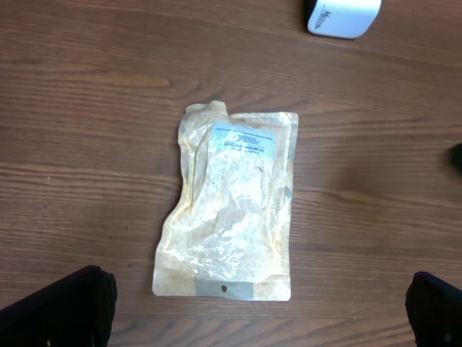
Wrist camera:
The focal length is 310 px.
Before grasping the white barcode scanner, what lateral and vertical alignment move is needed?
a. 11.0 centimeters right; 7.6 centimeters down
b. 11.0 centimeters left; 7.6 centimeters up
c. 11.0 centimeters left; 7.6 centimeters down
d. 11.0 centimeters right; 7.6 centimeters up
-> d
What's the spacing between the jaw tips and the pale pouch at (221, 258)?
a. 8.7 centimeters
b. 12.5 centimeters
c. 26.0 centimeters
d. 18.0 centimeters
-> c
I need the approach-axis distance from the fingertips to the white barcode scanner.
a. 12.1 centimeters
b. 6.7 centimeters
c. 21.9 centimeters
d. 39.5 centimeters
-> d
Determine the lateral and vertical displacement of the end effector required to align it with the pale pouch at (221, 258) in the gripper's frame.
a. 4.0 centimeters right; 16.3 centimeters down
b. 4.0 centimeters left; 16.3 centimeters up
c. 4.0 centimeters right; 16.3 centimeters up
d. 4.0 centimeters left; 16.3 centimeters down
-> d
